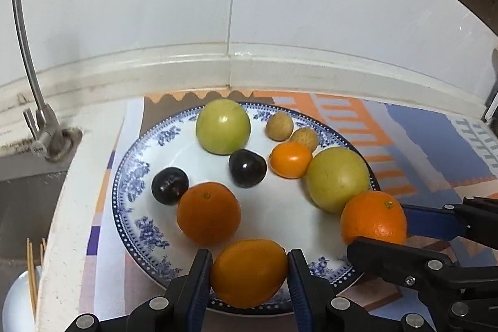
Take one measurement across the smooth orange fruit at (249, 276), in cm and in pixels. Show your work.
Physical size ≈ 3.1 cm
Edges: (249, 238), (249, 308)
Size in the image = 308 − 238 = 70 px
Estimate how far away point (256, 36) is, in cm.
28.4
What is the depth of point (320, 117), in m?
0.291
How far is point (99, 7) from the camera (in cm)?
20.1
